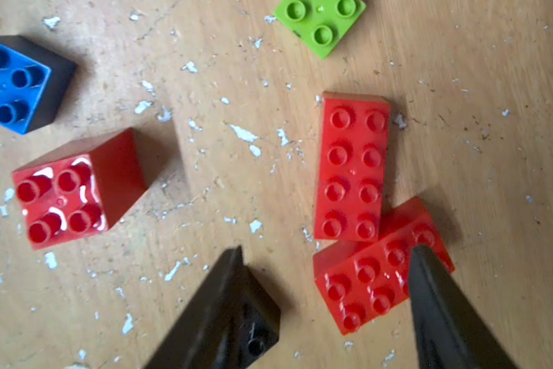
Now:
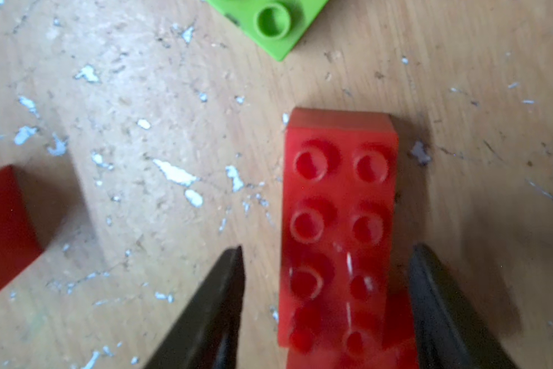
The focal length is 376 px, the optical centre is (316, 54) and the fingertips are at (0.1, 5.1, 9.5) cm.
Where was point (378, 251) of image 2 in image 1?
[378, 174]
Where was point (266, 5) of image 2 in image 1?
[319, 26]
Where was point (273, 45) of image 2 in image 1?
[321, 49]
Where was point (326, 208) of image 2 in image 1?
[347, 148]
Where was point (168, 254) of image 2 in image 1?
[235, 189]
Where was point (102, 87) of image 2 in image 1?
[199, 75]
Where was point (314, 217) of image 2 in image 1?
[341, 151]
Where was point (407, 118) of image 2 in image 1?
[392, 99]
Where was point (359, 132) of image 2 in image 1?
[367, 102]
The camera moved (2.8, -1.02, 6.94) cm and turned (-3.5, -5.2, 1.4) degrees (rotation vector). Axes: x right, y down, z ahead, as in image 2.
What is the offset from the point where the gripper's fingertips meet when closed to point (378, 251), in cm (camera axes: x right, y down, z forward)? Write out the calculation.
In image 1: (378, 174)
Lens distortion: small
Corrected for the turn = (378, 174) rotated by (3.5, 5.2, -1.4) degrees = (415, 149)
Parallax in y = 149 - 251 = -102 px
Pixels from centre = 149 - 54 = 95 px
Depth = (focal length · move down - pixels from centre · move ahead) / parallax = (376 · (-1.02) - 95 · 6.94) / (-102) = (-383.52 - 659.3) / (-102) = -1042.82 / (-102) = 10.2 cm
Right of the camera ≈ 1.7 cm
Down from the camera ≈ 5.0 cm
Offset = (right, down, depth) - fingertips = (1.7, 5.0, 10.2) - (0.1, 5.1, 9.5) = (1.6, -0.1, 0.7) cm
If I closed now, would that point be between the fingertips? maybe
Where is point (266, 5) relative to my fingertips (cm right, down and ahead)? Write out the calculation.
In image 1: (319, 26)
Lens distortion: small
Corrected for the turn = (319, 26) rotated by (3.5, 5.2, -1.4) degrees = (352, 2)
Parallax in x = 352 - 266 = 86 px
Pixels from centre = 352 - 316 = 36 px
Depth = (focal length · move right - pixels from centre · move ahead) / parallax = (376 · 2.8 - 36 · 6.94) / 86 = (1052.8 - 249.84) / 86 = 802.96 / 86 = 9.3 cm
Right of the camera = (x - centre x) · depth / focal length = (266 - 316) · 9.3 / 376 = -1.2 cm
Down from the camera = (y - centre y) · depth / focal length = (5 - 54) · 9.3 / 376 = -1.2 cm
Offset = (right, down, depth) - fingertips = (-1.2, -1.2, 9.3) - (0.1, 5.1, 9.5) = (-1.3, -6.3, -0.2) cm
If I closed now, would that point be between the fingertips? no
